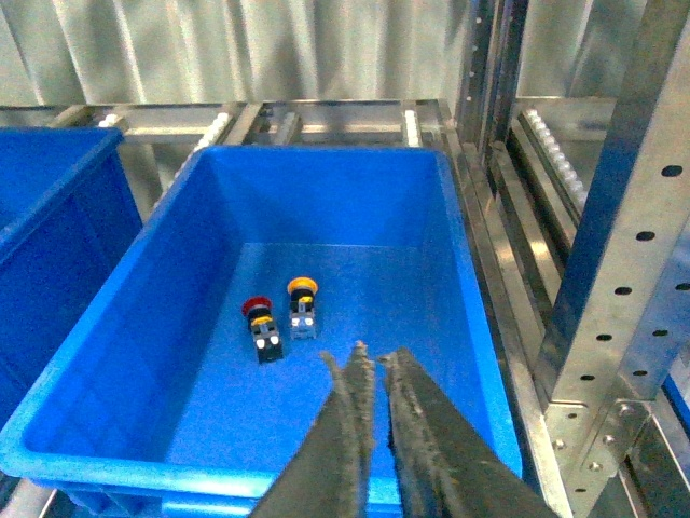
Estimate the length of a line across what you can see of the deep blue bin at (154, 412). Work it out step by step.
True size ≈ 34.8 cm
Edge pixels: (54, 357), (479, 294)
Size in pixels = √((479 − 54)² + (357 − 294)²) = 430 px
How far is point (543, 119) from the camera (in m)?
1.024
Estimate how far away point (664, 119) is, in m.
0.254
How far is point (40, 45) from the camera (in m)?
1.103
